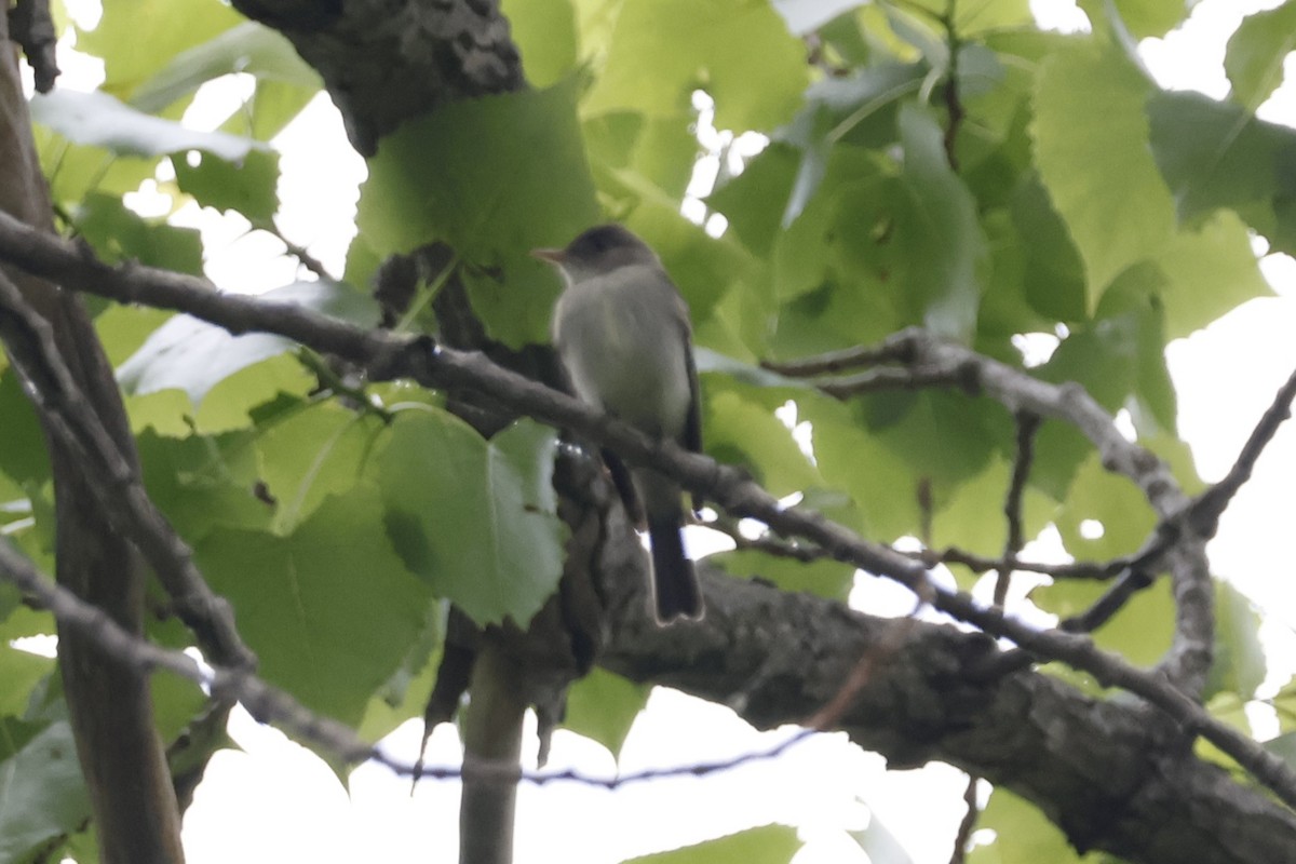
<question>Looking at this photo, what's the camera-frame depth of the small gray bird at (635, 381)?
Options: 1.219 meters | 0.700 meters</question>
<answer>0.700 meters</answer>
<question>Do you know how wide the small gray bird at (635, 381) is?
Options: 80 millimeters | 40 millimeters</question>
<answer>40 millimeters</answer>
